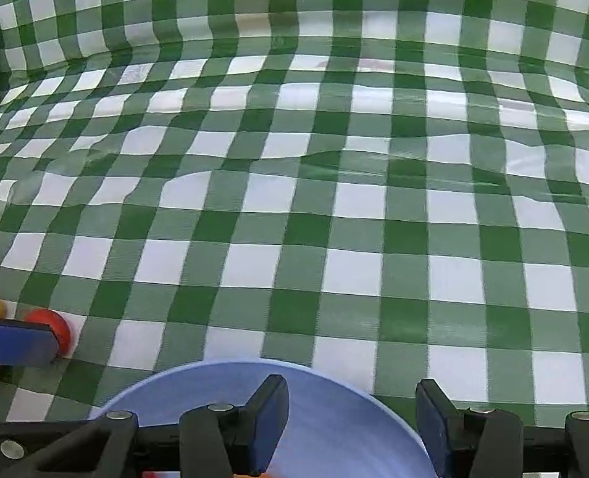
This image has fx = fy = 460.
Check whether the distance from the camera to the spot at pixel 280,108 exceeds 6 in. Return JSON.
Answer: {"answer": true}
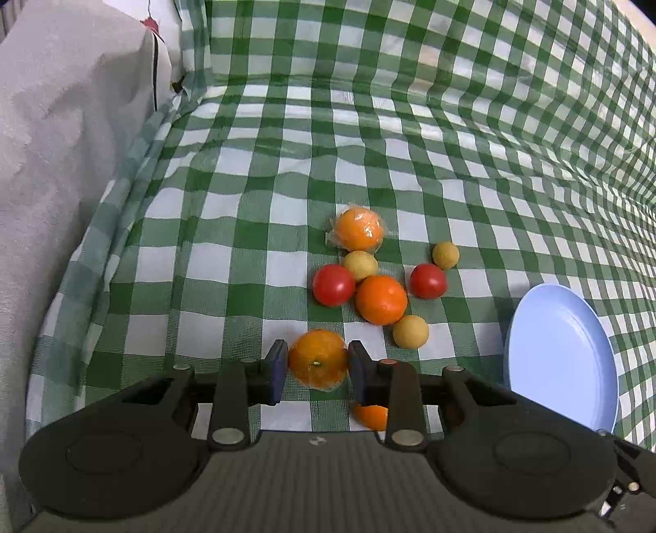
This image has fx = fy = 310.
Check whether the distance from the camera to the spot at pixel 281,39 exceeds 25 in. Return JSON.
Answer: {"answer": false}
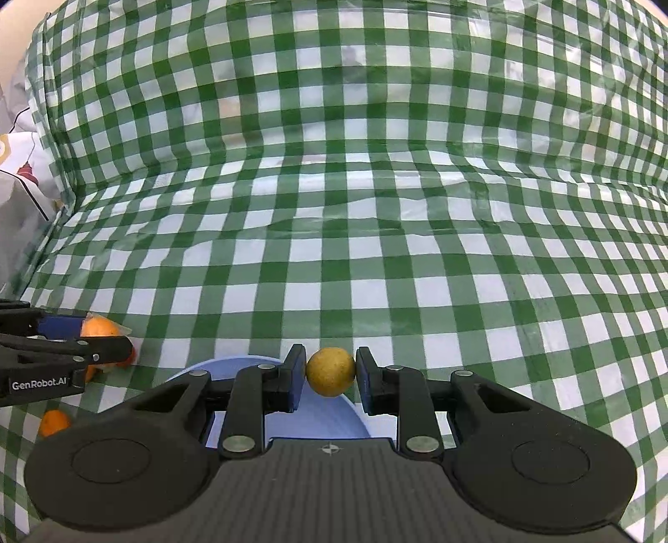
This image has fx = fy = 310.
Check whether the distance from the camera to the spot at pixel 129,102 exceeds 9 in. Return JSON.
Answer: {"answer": true}
